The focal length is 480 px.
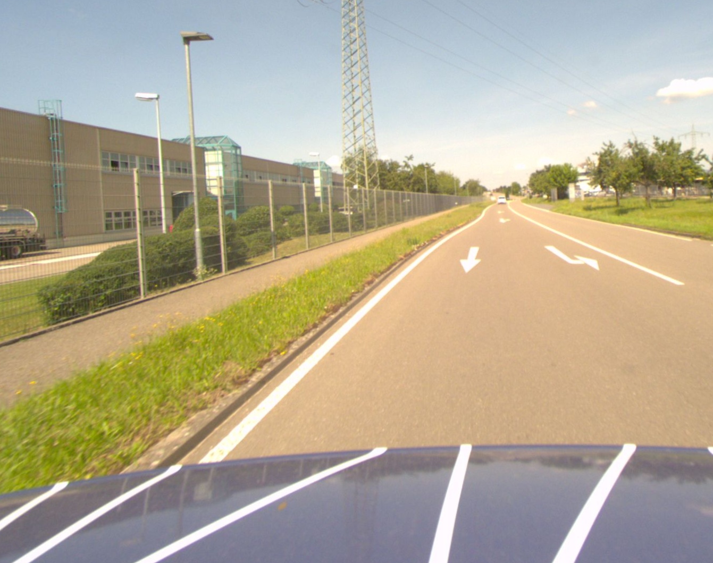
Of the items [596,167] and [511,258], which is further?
[596,167]

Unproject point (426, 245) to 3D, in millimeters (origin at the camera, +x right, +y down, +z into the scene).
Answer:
(2315, -1118, 15485)

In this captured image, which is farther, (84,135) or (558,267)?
(84,135)

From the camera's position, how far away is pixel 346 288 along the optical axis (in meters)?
8.51

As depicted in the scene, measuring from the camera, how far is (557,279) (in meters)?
9.18

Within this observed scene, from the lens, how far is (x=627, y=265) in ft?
34.1

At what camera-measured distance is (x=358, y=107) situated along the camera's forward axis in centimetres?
5379

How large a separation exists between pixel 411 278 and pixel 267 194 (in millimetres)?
4966

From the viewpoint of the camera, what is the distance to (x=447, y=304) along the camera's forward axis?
7667 mm

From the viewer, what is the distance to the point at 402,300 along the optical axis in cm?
822

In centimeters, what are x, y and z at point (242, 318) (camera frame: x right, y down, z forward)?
(-132, 43, 672)

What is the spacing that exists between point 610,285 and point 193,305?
723cm

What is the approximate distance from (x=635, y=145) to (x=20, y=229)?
112ft

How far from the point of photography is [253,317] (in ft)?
21.8

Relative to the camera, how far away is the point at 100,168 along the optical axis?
157 ft

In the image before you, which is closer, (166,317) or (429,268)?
(166,317)

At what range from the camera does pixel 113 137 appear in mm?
49060

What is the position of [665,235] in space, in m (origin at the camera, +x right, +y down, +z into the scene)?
(11.45, -1.51, 15.98)

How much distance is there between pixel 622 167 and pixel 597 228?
1359 cm

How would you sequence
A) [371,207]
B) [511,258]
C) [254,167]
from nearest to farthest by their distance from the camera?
[511,258]
[371,207]
[254,167]

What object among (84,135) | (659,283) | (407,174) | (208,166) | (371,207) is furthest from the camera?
(208,166)

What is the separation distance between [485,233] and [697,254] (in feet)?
33.6

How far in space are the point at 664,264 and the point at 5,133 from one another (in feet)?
143
